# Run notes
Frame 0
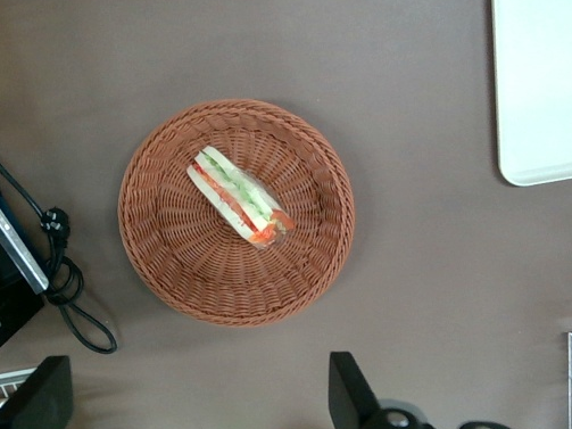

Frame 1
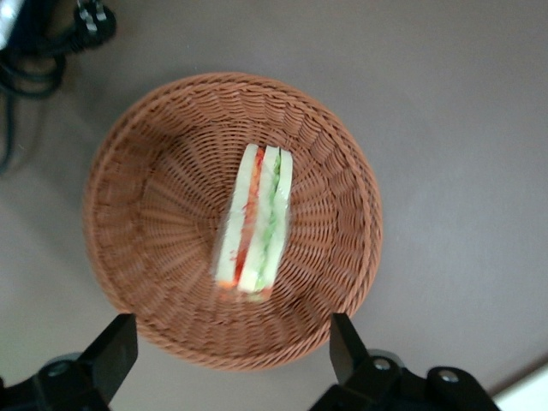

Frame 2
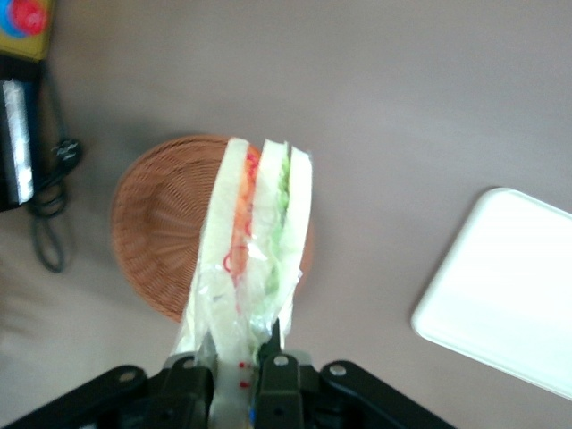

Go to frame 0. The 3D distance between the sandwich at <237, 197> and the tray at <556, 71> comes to 0.420 m.
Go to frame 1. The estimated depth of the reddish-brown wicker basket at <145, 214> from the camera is 0.366 m.
